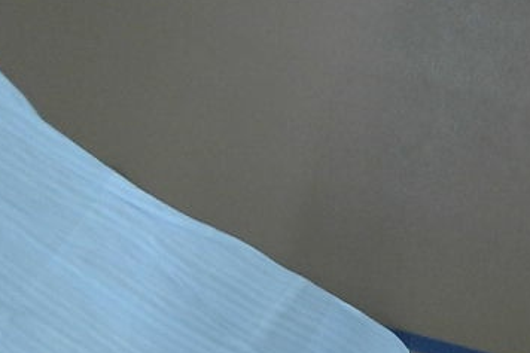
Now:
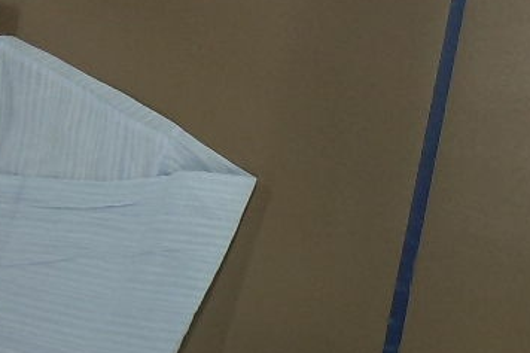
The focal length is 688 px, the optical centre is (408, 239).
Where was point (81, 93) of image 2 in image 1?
out of view
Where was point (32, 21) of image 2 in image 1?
out of view
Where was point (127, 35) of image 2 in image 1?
out of view
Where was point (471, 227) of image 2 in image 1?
out of view
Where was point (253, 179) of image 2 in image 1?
out of view
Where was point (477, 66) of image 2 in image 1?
out of view
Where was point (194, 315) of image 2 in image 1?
out of view
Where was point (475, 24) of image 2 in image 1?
out of view
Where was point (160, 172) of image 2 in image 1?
out of view
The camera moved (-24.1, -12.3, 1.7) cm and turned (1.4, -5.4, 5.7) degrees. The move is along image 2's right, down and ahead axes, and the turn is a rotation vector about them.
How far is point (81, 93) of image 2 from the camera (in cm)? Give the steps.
In image 1: out of view, so can't triangulate
Depth: about 47.2 cm
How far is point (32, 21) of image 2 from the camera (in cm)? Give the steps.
In image 1: out of view, so can't triangulate
Depth: about 48.8 cm
